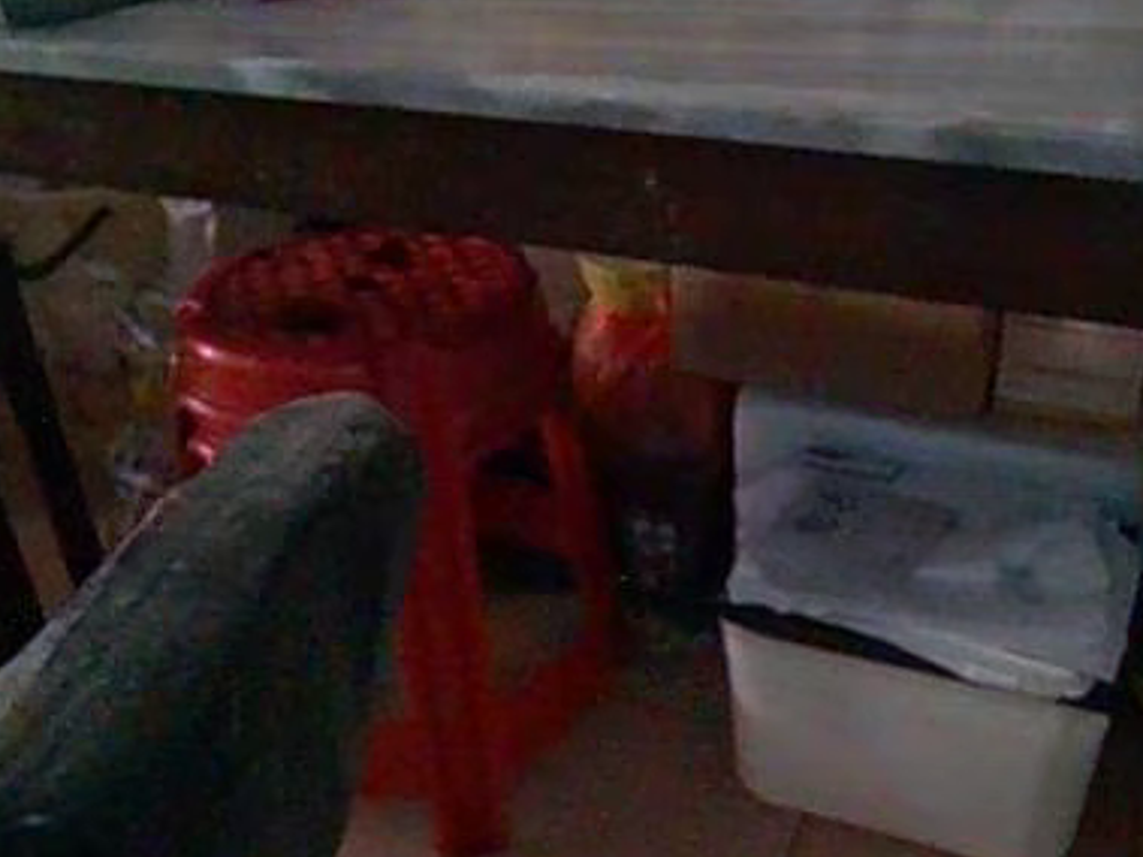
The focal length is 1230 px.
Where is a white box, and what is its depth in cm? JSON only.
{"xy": [951, 764], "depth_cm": 97.9}
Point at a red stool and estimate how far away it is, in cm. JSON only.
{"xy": [429, 324], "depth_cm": 91.8}
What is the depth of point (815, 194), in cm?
55.8
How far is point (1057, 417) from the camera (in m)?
1.106
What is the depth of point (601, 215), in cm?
61.3
